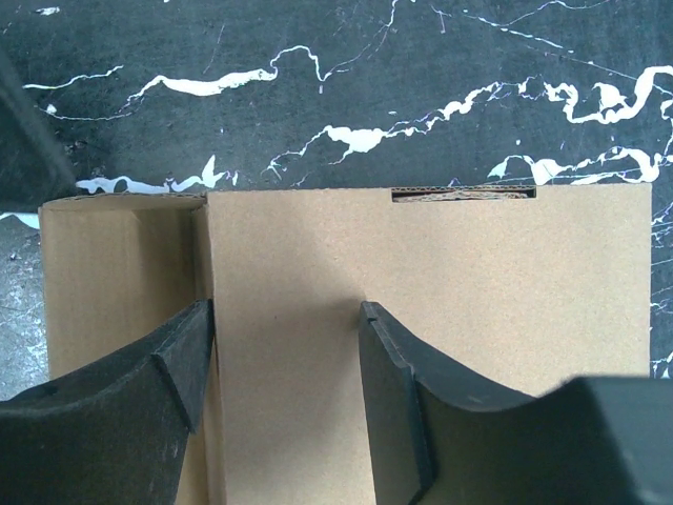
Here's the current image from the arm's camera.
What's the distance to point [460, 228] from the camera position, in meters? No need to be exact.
The camera is 0.16 meters from point [460, 228].
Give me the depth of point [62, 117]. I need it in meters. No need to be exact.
Close to 0.17 meters.
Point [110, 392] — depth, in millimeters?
Point [110, 392] sits about 71 millimeters away.
